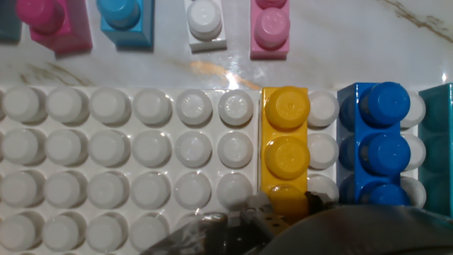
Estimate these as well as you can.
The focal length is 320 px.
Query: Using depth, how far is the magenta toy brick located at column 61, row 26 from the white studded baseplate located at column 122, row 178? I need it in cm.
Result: 12.2 cm
